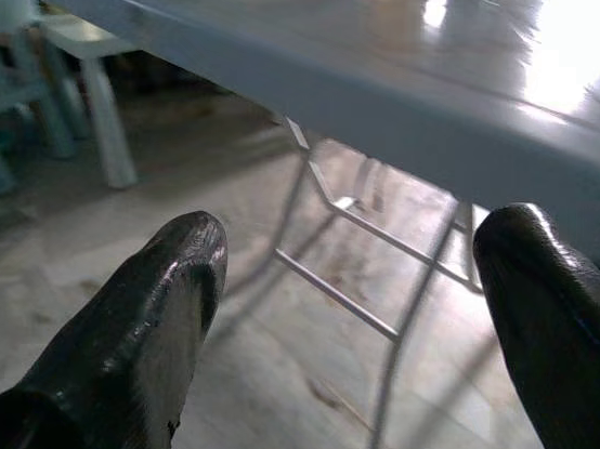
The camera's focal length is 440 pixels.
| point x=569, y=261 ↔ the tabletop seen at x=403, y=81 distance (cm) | 17.1 |
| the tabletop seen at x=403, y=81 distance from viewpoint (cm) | 22.4 |
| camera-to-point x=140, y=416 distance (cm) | 6.4 |
